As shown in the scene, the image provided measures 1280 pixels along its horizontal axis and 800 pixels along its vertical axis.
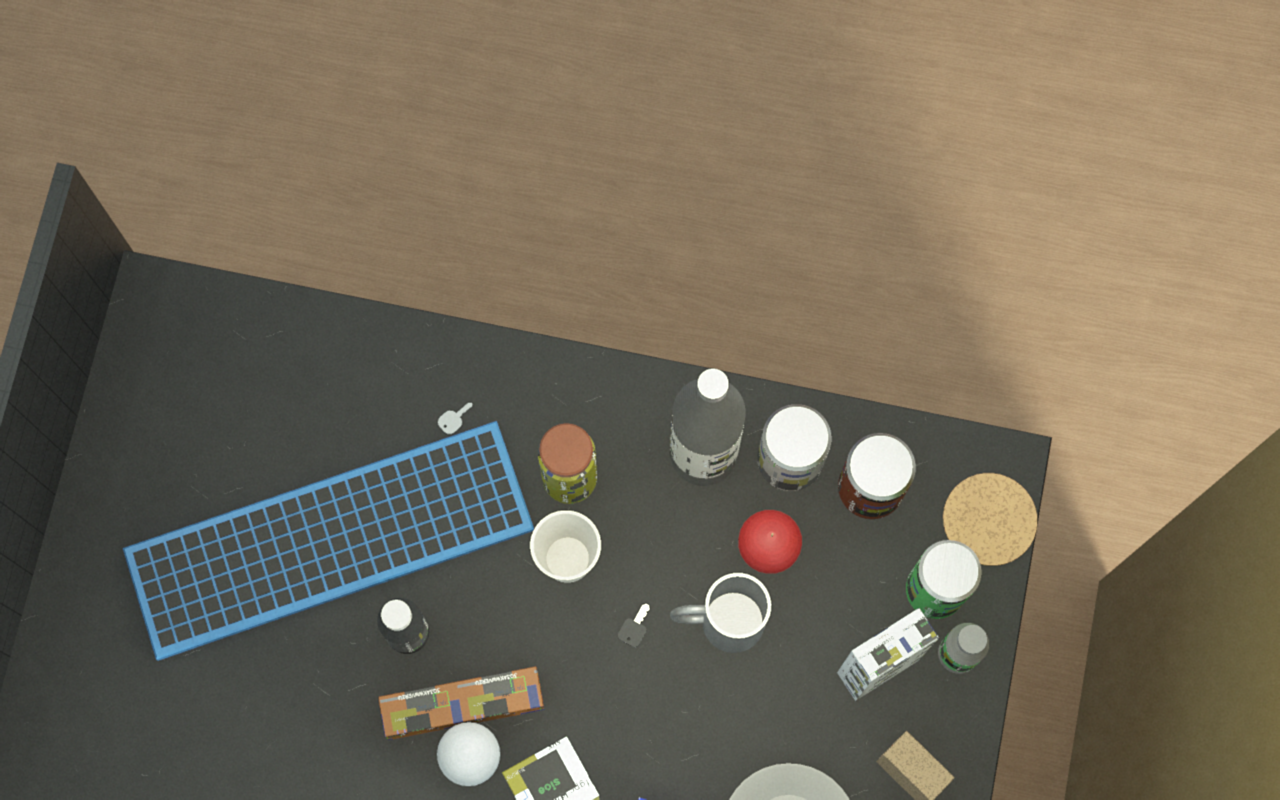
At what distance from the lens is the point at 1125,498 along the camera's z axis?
10.748 feet

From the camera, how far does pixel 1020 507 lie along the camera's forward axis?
249.3 centimetres

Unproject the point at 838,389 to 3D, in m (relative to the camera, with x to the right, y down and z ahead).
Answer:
(0.293, -0.016, 3.315)

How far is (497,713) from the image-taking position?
240.1 cm

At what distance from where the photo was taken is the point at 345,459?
250.8 centimetres

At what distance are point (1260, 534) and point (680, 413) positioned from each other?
0.616 metres

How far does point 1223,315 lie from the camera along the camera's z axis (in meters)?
3.346

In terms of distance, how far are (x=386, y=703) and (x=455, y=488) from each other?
25.0 cm

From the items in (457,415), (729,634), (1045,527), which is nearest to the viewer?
(729,634)

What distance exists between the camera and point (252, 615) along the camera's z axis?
96.32 inches

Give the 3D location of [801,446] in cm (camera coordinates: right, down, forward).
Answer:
(17.3, 5.0, 240.1)

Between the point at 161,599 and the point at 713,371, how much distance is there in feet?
2.242

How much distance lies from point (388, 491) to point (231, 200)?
1045 mm

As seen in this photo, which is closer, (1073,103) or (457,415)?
(457,415)

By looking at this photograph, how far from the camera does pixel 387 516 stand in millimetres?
2477

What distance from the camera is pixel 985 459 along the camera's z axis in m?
2.511

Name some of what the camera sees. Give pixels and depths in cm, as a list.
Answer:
- bottle (963, 648): 235.1 cm
